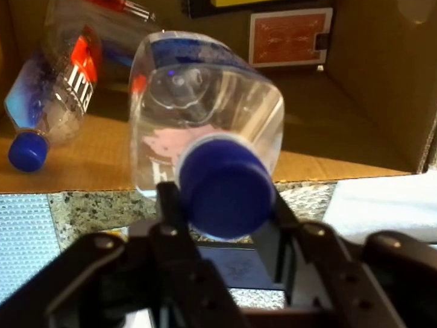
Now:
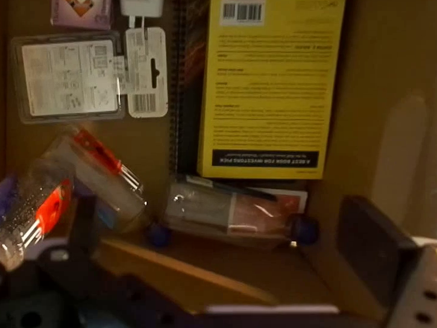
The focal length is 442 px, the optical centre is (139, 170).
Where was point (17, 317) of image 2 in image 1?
on the gripper
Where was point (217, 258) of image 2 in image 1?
hidden
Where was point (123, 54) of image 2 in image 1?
out of view
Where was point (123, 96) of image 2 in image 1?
out of view
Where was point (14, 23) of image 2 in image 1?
out of view
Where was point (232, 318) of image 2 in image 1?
on the gripper
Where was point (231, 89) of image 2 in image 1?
out of view
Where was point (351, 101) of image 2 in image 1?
out of view
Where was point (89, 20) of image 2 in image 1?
out of view
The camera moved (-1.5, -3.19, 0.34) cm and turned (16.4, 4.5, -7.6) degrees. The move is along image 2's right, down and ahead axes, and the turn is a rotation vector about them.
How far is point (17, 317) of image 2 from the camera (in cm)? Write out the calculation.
Match in image 1: it moves with the camera, so can't triangulate
Estimated depth ~ 11.2 cm
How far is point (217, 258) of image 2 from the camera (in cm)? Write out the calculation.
Match in image 1: hidden, so can't triangulate
Estimated depth ~ 52.3 cm
